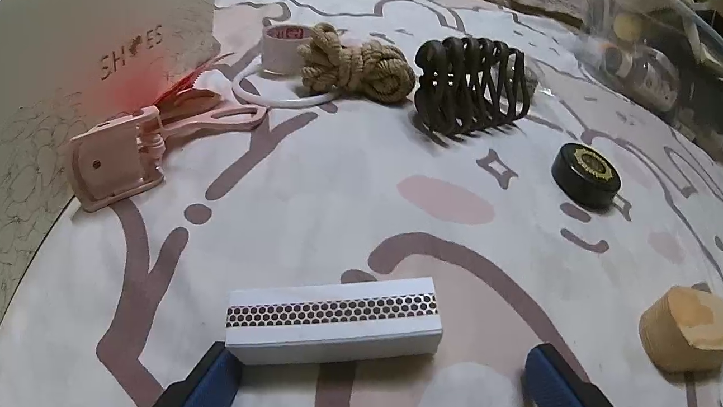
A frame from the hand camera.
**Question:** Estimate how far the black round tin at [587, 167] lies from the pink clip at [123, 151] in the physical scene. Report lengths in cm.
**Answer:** 26.2 cm

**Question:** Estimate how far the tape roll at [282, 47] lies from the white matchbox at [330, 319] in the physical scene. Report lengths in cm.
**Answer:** 20.8 cm

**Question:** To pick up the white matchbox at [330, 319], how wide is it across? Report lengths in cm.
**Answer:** 2.4 cm

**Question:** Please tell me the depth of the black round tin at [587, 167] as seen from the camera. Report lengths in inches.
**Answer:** 7.3 in

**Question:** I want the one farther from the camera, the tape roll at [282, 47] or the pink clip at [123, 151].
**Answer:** the tape roll

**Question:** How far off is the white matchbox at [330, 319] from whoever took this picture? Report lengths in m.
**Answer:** 0.097 m

